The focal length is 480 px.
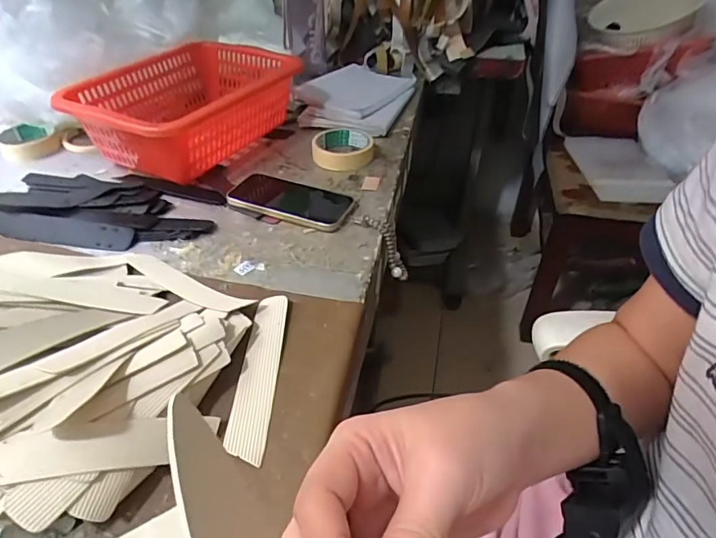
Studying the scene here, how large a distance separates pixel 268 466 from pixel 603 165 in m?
1.082

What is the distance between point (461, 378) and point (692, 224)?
1.112 m

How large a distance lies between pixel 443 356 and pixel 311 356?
38.99 inches

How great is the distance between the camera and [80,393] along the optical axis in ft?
1.107

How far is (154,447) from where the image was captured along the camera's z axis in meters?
0.342

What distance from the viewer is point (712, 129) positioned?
1.018m

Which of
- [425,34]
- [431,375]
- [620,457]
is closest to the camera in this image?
[620,457]

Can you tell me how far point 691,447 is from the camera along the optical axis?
0.876 feet

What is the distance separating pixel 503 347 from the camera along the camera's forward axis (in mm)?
1422

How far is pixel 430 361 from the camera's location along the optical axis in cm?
134.6

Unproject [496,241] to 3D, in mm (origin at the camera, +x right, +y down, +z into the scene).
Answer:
(481, -95, 1661)

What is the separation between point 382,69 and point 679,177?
67.3cm

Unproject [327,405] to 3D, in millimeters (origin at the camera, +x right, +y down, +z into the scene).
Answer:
(-25, 115, 405)

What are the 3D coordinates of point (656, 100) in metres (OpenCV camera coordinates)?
(0.698, -0.394, 1.121)

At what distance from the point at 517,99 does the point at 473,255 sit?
53.6 cm

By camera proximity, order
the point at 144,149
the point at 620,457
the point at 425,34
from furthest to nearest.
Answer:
the point at 425,34 → the point at 144,149 → the point at 620,457

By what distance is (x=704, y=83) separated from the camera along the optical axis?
106.1 cm

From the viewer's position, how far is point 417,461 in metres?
0.196

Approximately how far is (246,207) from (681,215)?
47.4 cm

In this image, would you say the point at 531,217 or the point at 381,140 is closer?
the point at 381,140

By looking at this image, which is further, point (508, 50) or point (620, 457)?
point (508, 50)

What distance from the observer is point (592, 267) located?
116.7 cm

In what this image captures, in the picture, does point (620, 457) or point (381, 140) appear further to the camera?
point (381, 140)
